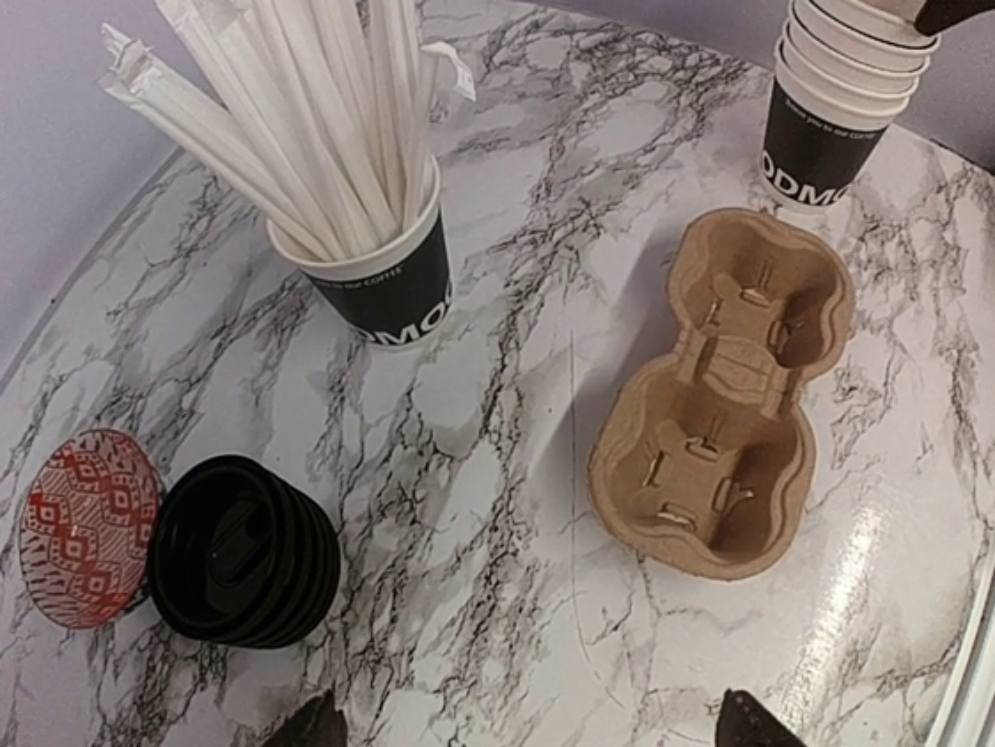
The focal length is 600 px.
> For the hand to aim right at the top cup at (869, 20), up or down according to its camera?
up
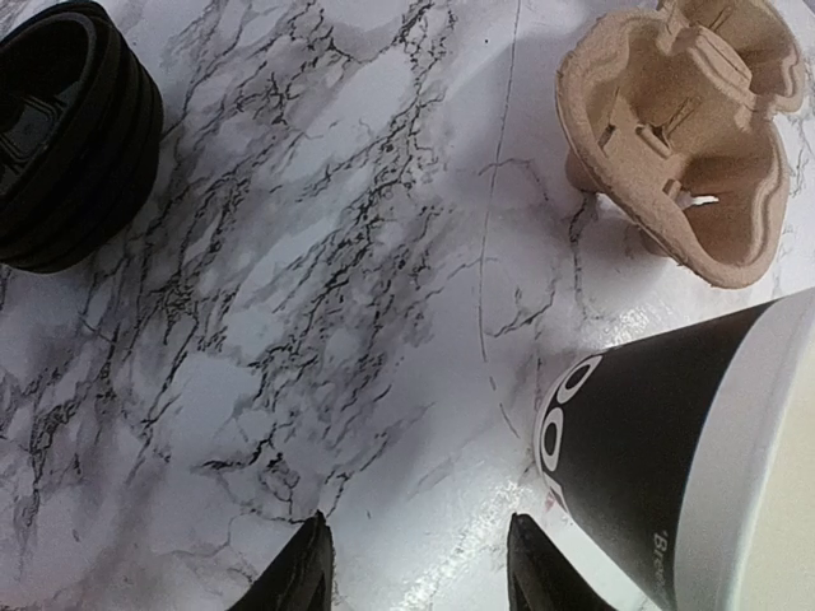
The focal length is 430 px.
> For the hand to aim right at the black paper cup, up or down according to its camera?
up
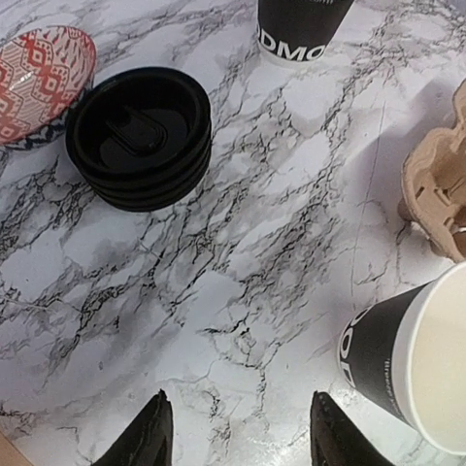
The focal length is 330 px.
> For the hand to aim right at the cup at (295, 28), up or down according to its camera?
up
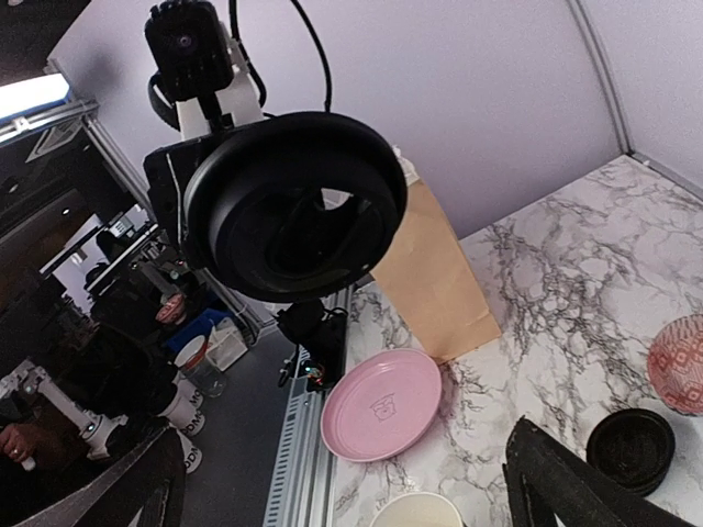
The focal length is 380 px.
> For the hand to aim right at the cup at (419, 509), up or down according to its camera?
down
